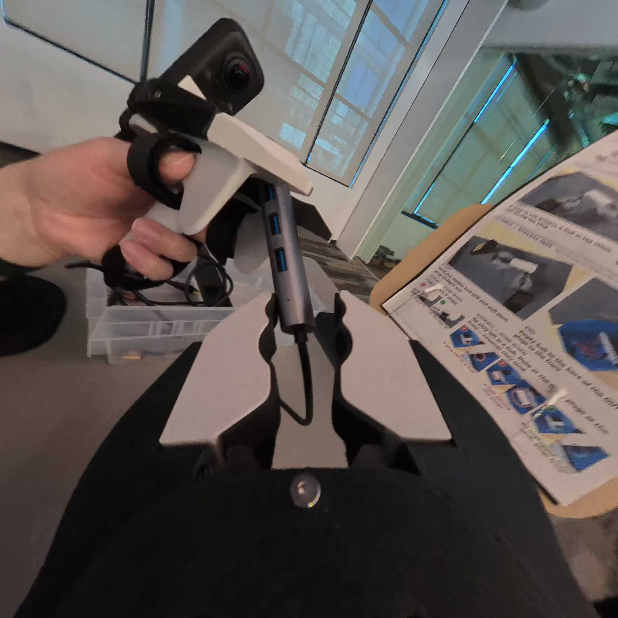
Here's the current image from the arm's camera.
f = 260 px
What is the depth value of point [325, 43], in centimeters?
About 232.2 centimeters.

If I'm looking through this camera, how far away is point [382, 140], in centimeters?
About 304.7 centimeters.

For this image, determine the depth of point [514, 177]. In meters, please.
About 4.621 meters.

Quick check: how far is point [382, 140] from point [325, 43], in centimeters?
About 109.5 centimeters.

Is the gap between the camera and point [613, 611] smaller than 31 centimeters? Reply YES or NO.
NO.

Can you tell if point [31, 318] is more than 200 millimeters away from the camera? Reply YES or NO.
YES.

